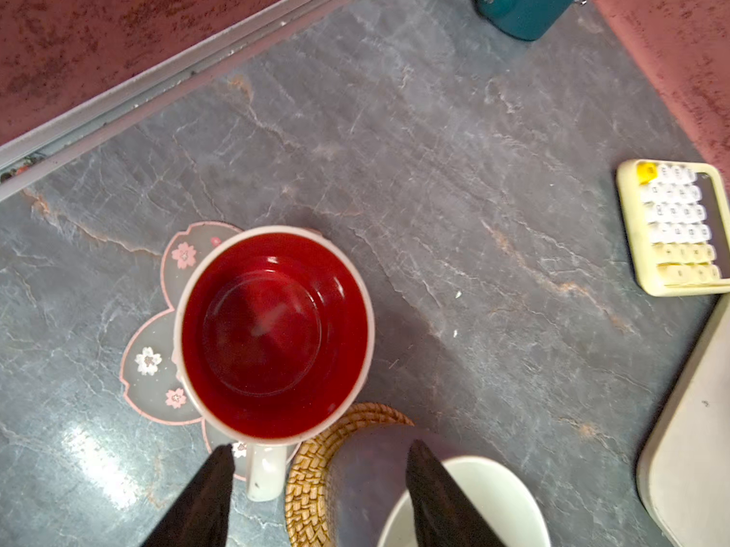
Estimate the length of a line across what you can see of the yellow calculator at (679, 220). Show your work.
Physical size ≈ 12.3 cm
Edges: (668, 161), (694, 294)
Size in the image = √((694 − 668)² + (294 − 161)²) = 136 px
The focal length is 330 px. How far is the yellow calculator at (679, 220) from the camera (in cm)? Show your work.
Depth = focal length × physical size / size in the image = 330 × 12.3 / 136 = 29.8 cm
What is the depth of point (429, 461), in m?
0.08
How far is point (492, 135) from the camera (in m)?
0.30
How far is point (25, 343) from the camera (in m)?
0.18
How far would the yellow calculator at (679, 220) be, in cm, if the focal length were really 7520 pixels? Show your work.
Depth = focal length × physical size / size in the image = 7520 × 12.3 / 136 = 680.1 cm
